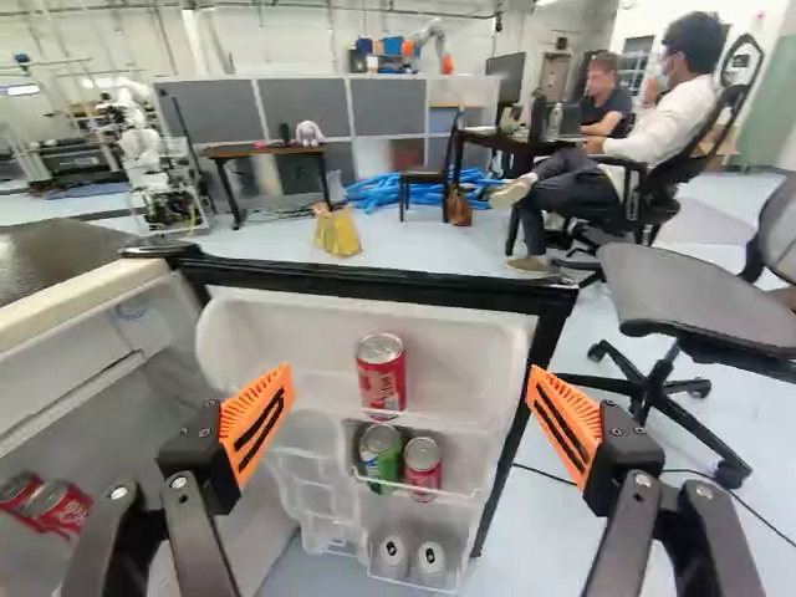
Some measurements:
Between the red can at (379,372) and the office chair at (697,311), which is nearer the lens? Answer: the red can
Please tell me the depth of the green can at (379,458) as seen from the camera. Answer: 433 mm
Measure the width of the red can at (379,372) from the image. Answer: 56 mm
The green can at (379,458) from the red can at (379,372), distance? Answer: 180 mm
